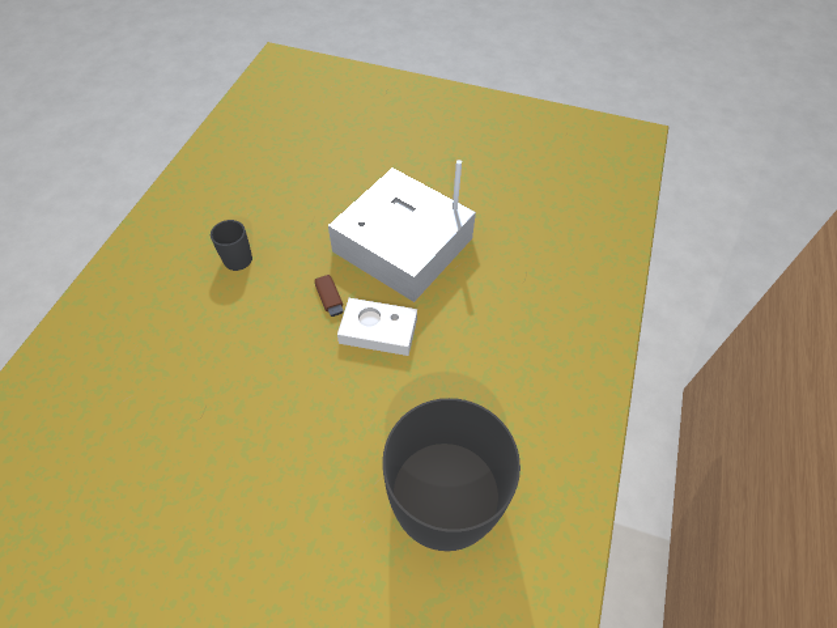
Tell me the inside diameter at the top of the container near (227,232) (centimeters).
3.2
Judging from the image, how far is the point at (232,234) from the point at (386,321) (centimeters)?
20.0
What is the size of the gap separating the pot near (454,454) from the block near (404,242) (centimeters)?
15.4
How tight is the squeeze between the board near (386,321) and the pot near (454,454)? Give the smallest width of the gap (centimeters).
9.3
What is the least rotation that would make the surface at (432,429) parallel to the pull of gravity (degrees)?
4
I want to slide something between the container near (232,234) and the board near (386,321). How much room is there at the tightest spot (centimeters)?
12.5
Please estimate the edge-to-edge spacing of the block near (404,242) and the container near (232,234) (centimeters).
8.5
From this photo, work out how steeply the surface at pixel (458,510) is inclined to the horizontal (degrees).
0
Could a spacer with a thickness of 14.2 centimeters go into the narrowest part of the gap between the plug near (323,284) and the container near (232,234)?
No
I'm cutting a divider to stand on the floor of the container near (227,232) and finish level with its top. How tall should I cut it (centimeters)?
4.1
